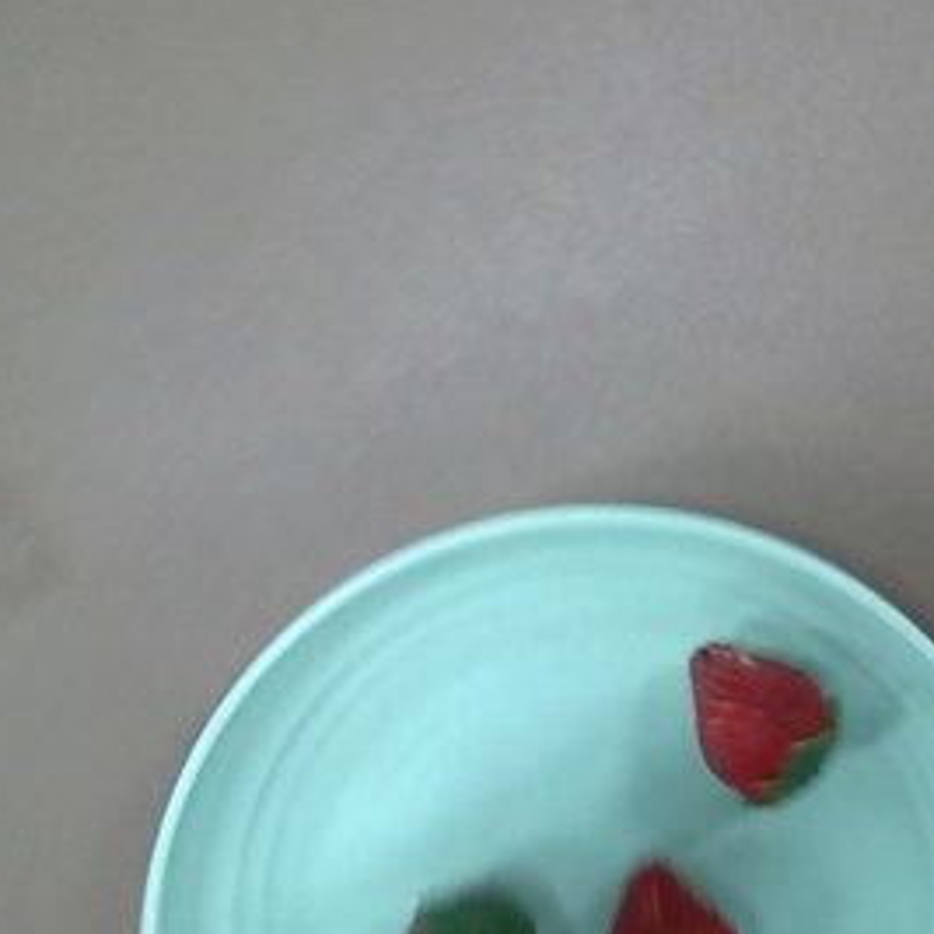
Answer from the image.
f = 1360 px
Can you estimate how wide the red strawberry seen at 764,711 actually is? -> The true width of the red strawberry seen at 764,711 is 3.2 cm.
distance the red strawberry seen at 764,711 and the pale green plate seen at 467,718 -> distance from the red strawberry seen at 764,711 to the pale green plate seen at 467,718 is roughly 7.0 cm
